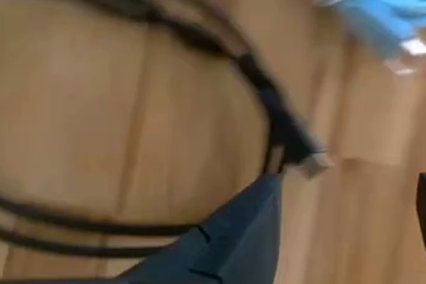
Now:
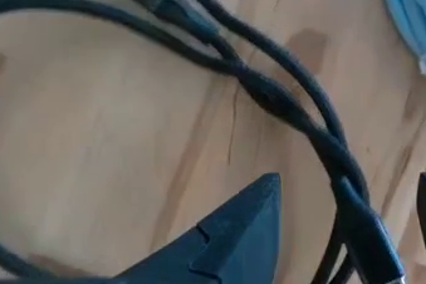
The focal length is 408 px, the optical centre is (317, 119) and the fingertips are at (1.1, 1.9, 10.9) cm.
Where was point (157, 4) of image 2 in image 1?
out of view
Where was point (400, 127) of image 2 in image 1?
[308, 51]
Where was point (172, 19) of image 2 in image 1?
out of view
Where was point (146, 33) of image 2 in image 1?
[85, 0]
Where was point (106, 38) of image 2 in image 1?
[52, 10]
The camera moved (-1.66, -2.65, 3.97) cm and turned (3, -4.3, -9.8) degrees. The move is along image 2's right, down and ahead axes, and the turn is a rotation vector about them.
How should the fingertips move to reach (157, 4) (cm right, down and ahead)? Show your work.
Same point in image 1: out of view, so can't triangulate
Estimated depth ≈ 13.9 cm
Right of the camera = (x − centre x) × depth ÷ focal length = (157 − 317) × 13.9 ÷ 408 = -5.5 cm
Down from the camera = (y − centre y) × depth ÷ focal length = (4 − 119) × 13.9 ÷ 408 = -3.9 cm
Offset = (right, down, depth) − fingertips = (-5.5, -3.9, 13.9) − (1.1, 1.9, 10.9) = (-6.6, -5.8, 3.0) cm
Between the fingers? no
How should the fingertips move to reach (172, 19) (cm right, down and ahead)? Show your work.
Same point in image 1: out of view, so can't triangulate
Estimated depth ≈ 14.3 cm
Right of the camera = (x − centre x) × depth ÷ focal length = (172 − 317) × 14.3 ÷ 408 = -5.1 cm
Down from the camera = (y − centre y) × depth ÷ focal length = (19 − 119) × 14.3 ÷ 408 = -3.5 cm
Offset = (right, down, depth) − fingertips = (-5.1, -3.5, 14.3) − (1.1, 1.9, 10.9) = (-6.2, -5.4, 3.4) cm
Between the fingers? no
